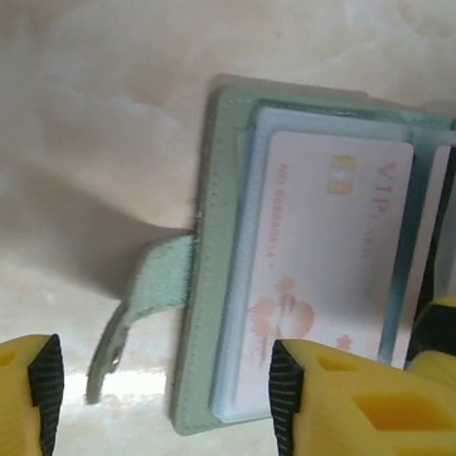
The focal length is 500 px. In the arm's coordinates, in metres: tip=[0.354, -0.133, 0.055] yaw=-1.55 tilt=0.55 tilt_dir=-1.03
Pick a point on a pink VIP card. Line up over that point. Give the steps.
Pink VIP card: pixel (318, 273)
Where the gripper would land: (92, 284)
Offset right in the image ≈ 0.067 m
Offset up in the image ≈ -0.004 m
Image right, in the arm's axes = (cos(yaw), sin(yaw)) = (cos(-1.55), sin(-1.55)) = (0.021, -1.000)
Image up, in the arm's axes = (-sin(yaw), cos(yaw)) = (1.000, 0.021)
Move = offset right * image right + offset up * image up = 0.067 * (0.021, -1.000) + (-0.004) * (1.000, 0.021) = (-0.003, -0.067) m
Target = tip + move = (0.354, -0.133) + (-0.003, -0.067) = (0.351, -0.200) m
Distance to move = sqrt((-0.003)^2 + (-0.067)^2) = 0.067 m
Lined up before moving (within 0.02 m)? 0.067 >= 0.02, so no
